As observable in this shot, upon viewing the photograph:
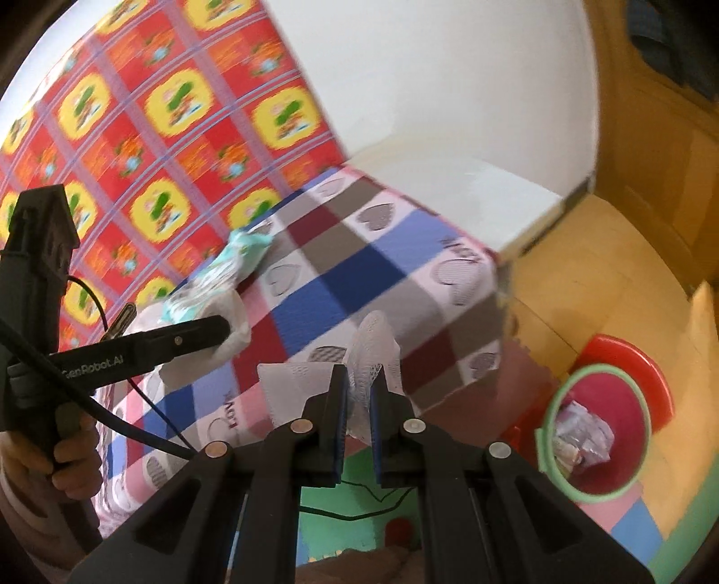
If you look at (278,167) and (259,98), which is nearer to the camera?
(259,98)

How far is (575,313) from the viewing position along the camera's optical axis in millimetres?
856

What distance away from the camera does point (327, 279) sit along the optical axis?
31.6cm

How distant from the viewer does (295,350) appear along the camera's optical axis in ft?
0.892

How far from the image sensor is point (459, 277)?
25.1cm

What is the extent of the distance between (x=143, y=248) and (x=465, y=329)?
1.902 ft

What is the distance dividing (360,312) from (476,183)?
9.40 inches

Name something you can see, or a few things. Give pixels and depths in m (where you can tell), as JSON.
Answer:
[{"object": "white ledge", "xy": [494, 193], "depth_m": 0.302}, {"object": "white foam net", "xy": [375, 342]}, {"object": "red bin", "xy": [551, 427], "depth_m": 0.327}]

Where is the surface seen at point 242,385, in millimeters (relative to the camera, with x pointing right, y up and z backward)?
(-129, -92, -274)

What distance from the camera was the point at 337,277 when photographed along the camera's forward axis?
0.312 meters

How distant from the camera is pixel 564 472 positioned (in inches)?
13.29

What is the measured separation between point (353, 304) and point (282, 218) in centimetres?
26.6

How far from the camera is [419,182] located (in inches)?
14.50

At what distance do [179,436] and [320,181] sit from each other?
1.580 ft

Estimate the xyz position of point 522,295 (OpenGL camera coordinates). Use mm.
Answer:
(667, 23, -998)

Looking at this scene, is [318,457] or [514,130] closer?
[318,457]

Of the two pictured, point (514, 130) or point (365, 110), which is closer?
point (365, 110)

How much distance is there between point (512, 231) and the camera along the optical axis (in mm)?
260
